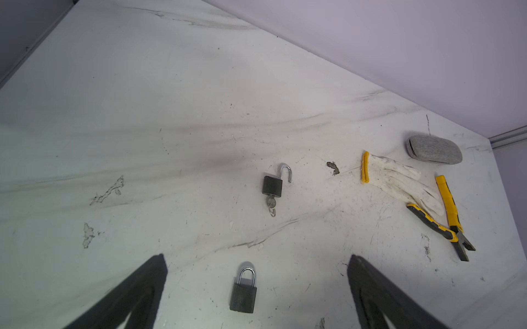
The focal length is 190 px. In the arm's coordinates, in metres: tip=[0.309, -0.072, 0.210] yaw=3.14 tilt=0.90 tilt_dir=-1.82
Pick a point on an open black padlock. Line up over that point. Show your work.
Open black padlock: at (272, 186)
Where the gripper would land: (217, 253)
Gap right in the picture ≈ 0.083 m
Gap up in the picture ≈ 0.094 m
Picture right, in the arm's axes = (cos(yaw), sin(yaw)) = (cos(3.14), sin(3.14)) = (-1.000, 0.002)
Picture up, in the arm's axes = (-sin(yaw), cos(yaw)) = (-0.002, -1.000)
Move = gap right * picture right + gap up * picture up = 0.083 * (-1.000, 0.002) + 0.094 * (-0.002, -1.000) = (-0.083, -0.094) m
Goal = tip + move = (0.309, -0.072) + (-0.083, -0.094) = (0.226, -0.166) m
Length of the move = sqrt((-0.083)^2 + (-0.094)^2) = 0.125 m
Lined up before moving (within 0.02 m)? 0.125 >= 0.02, so no
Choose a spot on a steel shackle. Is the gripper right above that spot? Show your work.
Steel shackle: at (254, 278)
Where the gripper would land: (217, 253)
Gap right in the picture ≈ 0.055 m
Gap up in the picture ≈ -0.032 m
Picture right, in the arm's axes = (cos(yaw), sin(yaw)) = (cos(3.14), sin(3.14)) = (-1.000, 0.002)
Picture up, in the arm's axes = (-sin(yaw), cos(yaw)) = (-0.002, -1.000)
Move = gap right * picture right + gap up * picture up = 0.055 * (-1.000, 0.002) + (-0.032) * (-0.002, -1.000) = (-0.055, 0.032) m
Goal = tip + move = (0.309, -0.072) + (-0.055, 0.032) = (0.254, -0.040) m
Length of the move = sqrt((-0.055)^2 + 0.032^2) = 0.064 m
Lined up (within 0.02 m)? 0.064 >= 0.02, so no
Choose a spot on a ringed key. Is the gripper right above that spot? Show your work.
Ringed key: at (270, 203)
Where the gripper would land: (217, 253)
Gap right in the picture ≈ 0.080 m
Gap up in the picture ≈ 0.070 m
Picture right, in the arm's axes = (cos(yaw), sin(yaw)) = (cos(3.14), sin(3.14)) = (-1.000, 0.002)
Picture up, in the arm's axes = (-sin(yaw), cos(yaw)) = (-0.002, -1.000)
Move = gap right * picture right + gap up * picture up = 0.080 * (-1.000, 0.002) + 0.070 * (-0.002, -1.000) = (-0.080, -0.070) m
Goal = tip + move = (0.309, -0.072) + (-0.080, -0.070) = (0.229, -0.142) m
Length of the move = sqrt((-0.080)^2 + (-0.070)^2) = 0.106 m
Lined up (within 0.02 m)? 0.106 >= 0.02, so no
